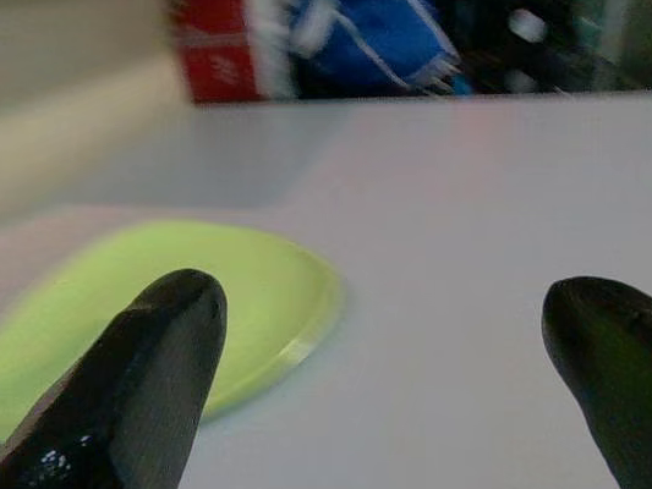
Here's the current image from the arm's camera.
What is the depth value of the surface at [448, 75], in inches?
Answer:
32.3 inches
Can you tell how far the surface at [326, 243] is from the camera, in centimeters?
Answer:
35.9 centimeters
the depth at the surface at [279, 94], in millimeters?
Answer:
844 millimeters
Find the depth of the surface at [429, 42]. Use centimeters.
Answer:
79.4 centimeters
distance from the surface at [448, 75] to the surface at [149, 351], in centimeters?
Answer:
83.9 centimeters
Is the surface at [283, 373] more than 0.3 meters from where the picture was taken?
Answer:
no
